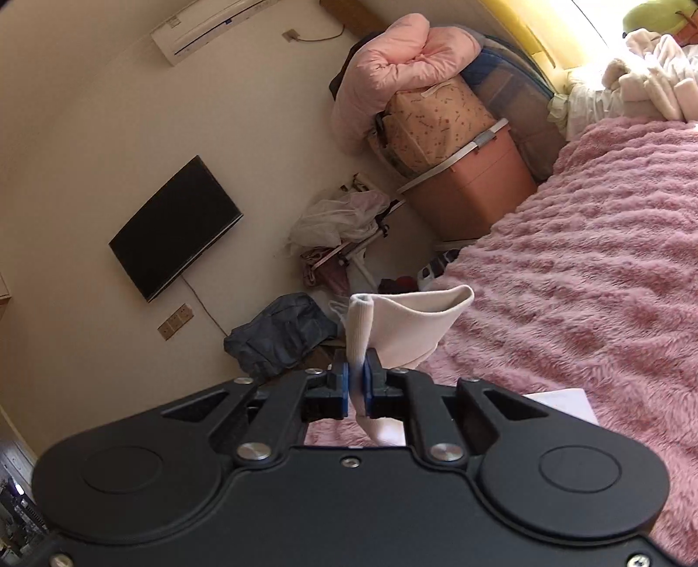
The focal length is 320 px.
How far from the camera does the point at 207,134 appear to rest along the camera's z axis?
1585 millimetres

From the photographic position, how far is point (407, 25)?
1.014 m

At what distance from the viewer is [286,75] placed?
161.1 cm

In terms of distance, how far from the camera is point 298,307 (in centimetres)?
153.7

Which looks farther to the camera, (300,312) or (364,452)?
(300,312)

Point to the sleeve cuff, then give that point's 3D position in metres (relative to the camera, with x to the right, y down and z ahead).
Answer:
(405, 322), at (0.025, 0.019, 0.147)

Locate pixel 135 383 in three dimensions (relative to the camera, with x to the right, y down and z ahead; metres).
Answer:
(-1.352, 0.639, 1.657)

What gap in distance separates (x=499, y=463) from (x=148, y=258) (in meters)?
1.881

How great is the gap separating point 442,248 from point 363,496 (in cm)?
163.5

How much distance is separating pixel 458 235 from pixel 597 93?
3.079 feet

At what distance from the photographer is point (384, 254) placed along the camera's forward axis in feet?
5.489

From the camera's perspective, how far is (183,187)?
1529 mm

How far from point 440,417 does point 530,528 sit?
37 mm

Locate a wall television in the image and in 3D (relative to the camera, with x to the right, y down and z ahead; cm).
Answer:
(174,227), at (-93.9, -29.3, 154.6)

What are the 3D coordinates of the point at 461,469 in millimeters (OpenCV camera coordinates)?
(21, 36, 52)

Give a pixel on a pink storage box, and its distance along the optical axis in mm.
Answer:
(470, 192), 1181 mm

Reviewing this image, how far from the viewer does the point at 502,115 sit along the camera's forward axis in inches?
46.57

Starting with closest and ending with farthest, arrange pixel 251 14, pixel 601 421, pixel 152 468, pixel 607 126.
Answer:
1. pixel 152 468
2. pixel 601 421
3. pixel 607 126
4. pixel 251 14

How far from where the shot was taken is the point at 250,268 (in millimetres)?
1698

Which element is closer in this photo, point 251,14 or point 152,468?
point 152,468
